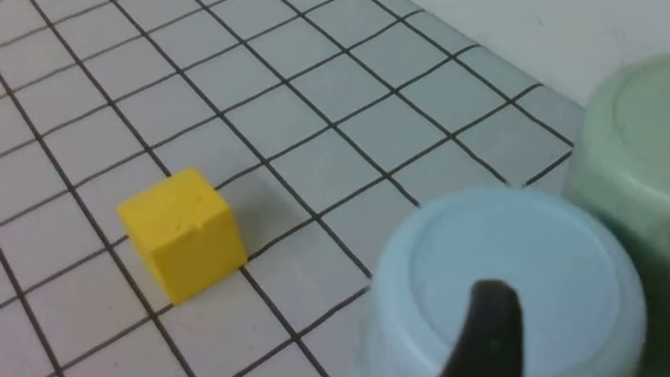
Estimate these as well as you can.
To push the yellow cube at (x=181, y=228) away from the light blue cup, should I put my hand on the left or right side of the yellow cube at (x=181, y=228), as seen from the camera?

right

Which side of the yellow cube at (x=181, y=228) needs a block so the light blue cup can't slide sideways into it, right or left, from the camera's view?

right

Raising the minimum range of a depth filter until one of the light blue cup or the yellow cube at (x=181, y=228) is dropped, which goes first?

the light blue cup

